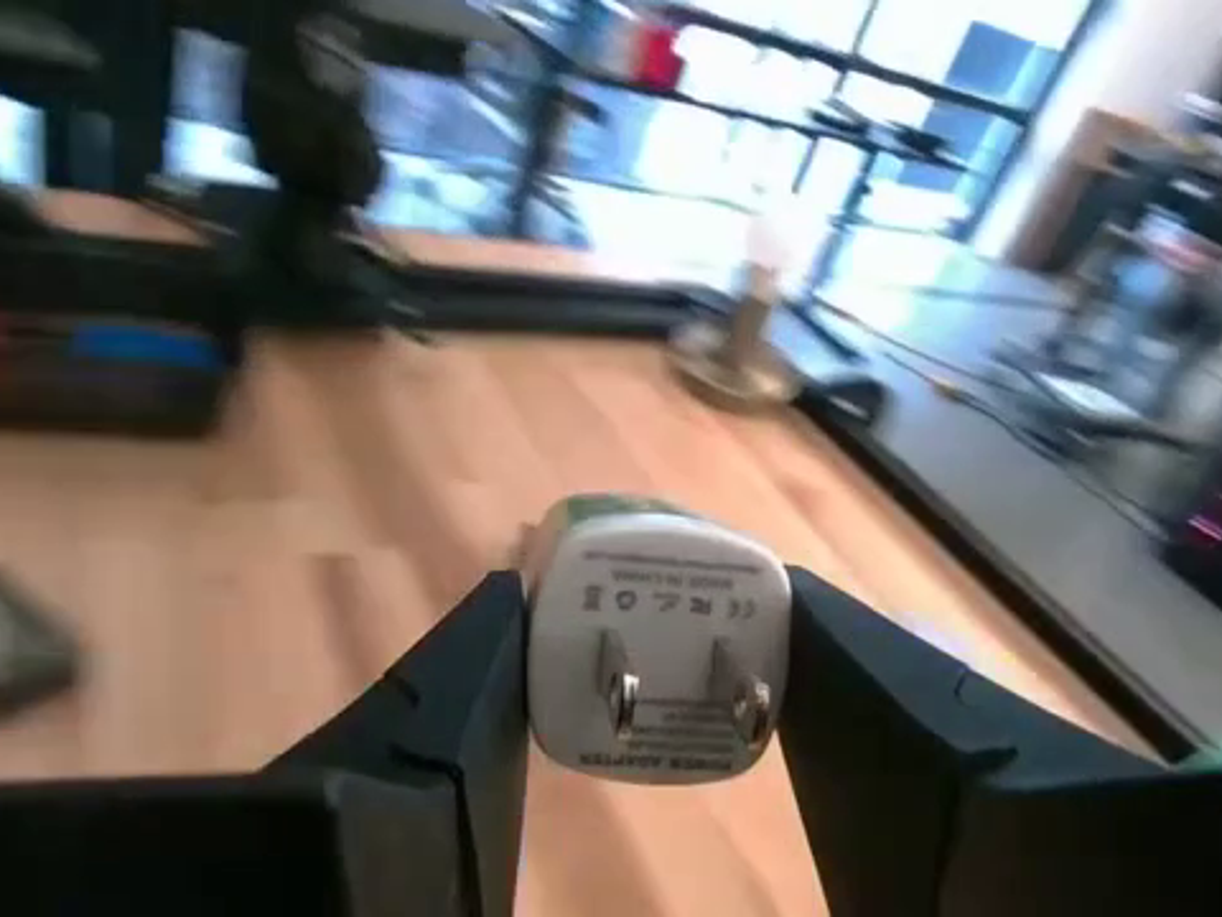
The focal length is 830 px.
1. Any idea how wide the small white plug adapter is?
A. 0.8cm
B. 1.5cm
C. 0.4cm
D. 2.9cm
D.
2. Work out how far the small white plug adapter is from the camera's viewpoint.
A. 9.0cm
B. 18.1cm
A.
